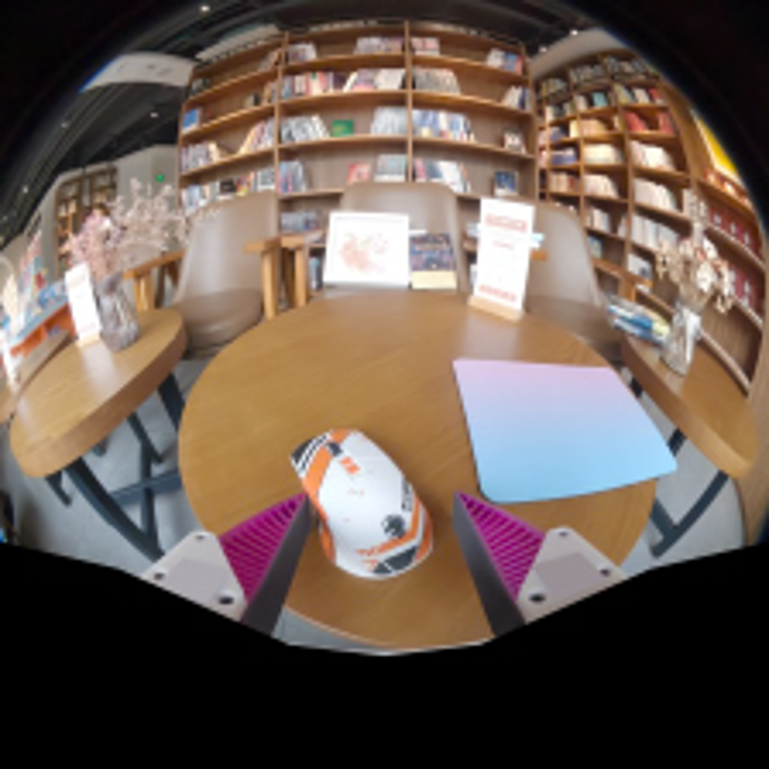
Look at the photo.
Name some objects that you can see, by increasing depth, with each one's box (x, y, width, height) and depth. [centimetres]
- pink blue mouse pad: [453, 360, 223, 145]; 26.2 cm
- white sign stand: [467, 199, 69, 124]; 44.3 cm
- book: [409, 233, 48, 55]; 96.1 cm
- white framed picture: [323, 213, 89, 75]; 96.1 cm
- brown leather chair: [340, 182, 130, 110]; 97.5 cm
- brown leather chair: [172, 192, 106, 165]; 98.2 cm
- brown leather chair: [525, 203, 96, 164]; 104.2 cm
- book: [374, 154, 35, 28]; 150.1 cm
- book: [494, 172, 24, 24]; 158.9 cm
- book: [347, 161, 24, 24]; 169.3 cm

